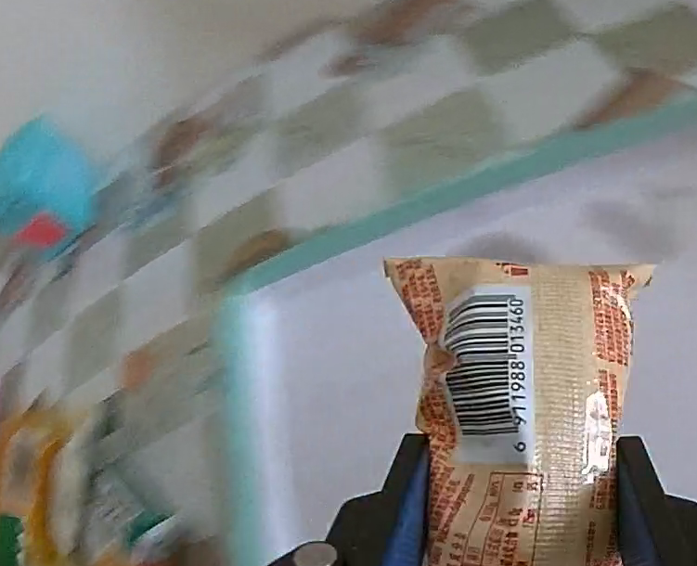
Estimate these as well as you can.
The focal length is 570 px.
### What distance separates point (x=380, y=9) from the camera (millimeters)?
379 mm, roughly.

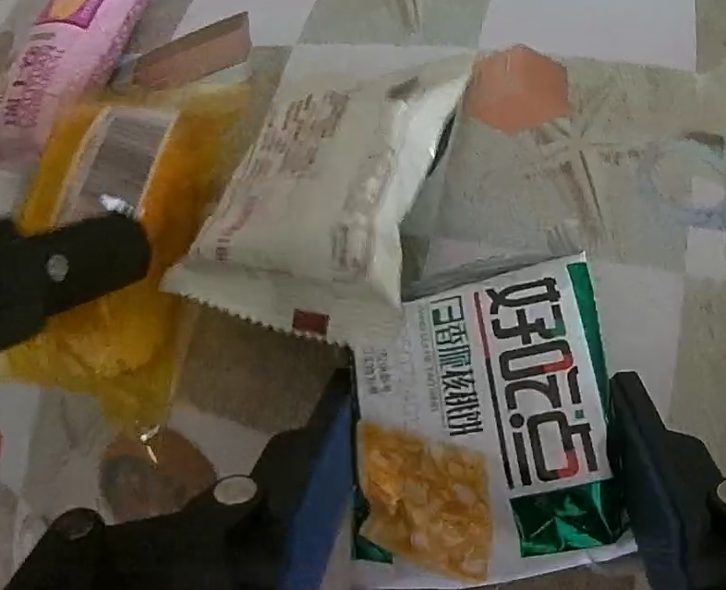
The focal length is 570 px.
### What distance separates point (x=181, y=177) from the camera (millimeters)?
158 mm, roughly.

